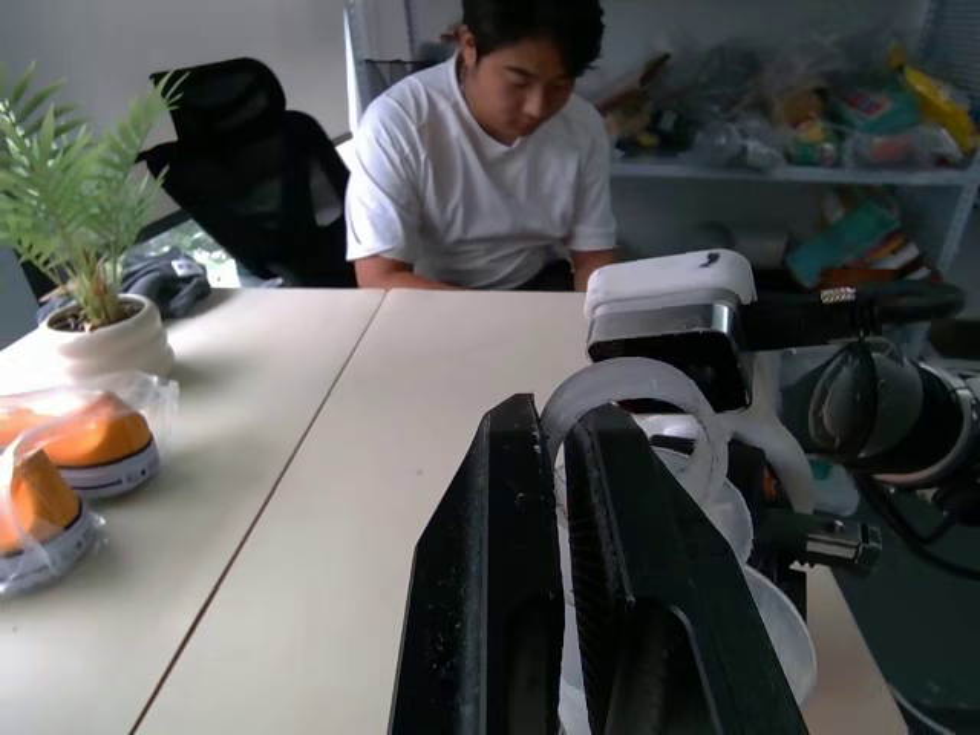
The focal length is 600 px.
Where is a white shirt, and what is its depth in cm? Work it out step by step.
Location: (483, 176)
Edge pixels: (355, 147), (609, 210)
Size in the image = √((609 − 355)² + (210 − 147)²) = 262 px
Actual size ≈ 46.6 cm
Depth = focal length × actual size / size in the image = 600 × 46.6 / 262 = 106.7 cm
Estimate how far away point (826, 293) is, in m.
0.152
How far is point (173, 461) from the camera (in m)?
0.454
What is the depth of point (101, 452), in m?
0.395
